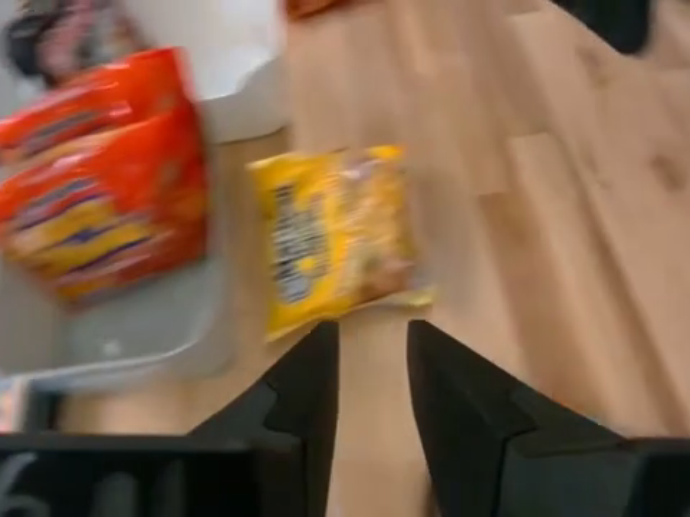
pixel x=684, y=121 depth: 378 mm
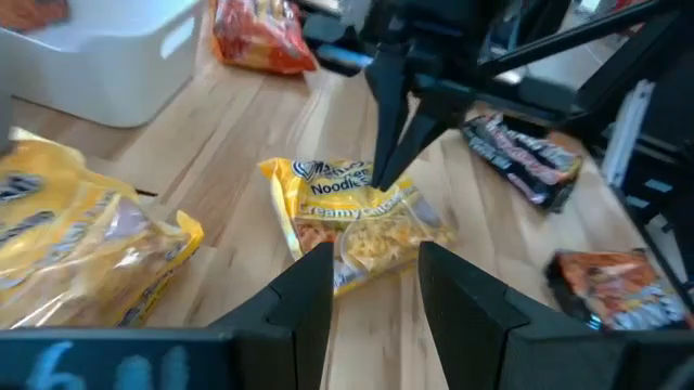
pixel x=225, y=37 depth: 358 mm
